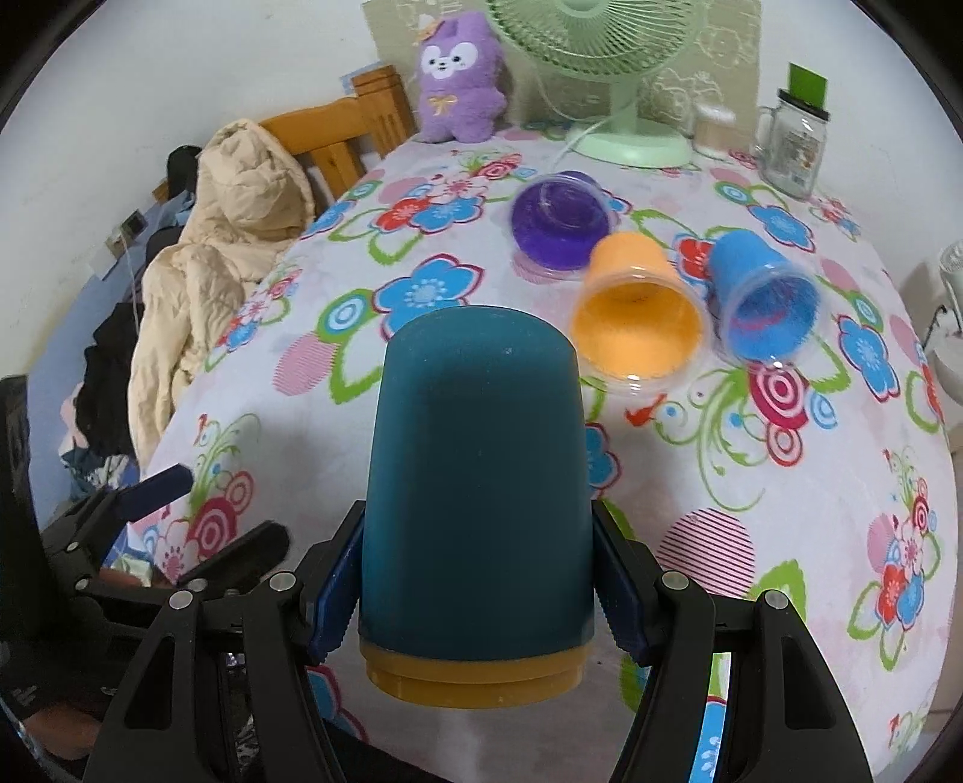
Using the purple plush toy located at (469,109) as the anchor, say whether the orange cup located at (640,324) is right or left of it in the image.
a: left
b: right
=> b
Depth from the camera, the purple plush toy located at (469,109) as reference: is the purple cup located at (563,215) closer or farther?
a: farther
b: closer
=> b
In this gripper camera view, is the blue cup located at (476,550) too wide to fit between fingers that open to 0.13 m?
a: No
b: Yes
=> a
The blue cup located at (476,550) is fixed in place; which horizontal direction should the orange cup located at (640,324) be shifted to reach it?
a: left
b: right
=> a
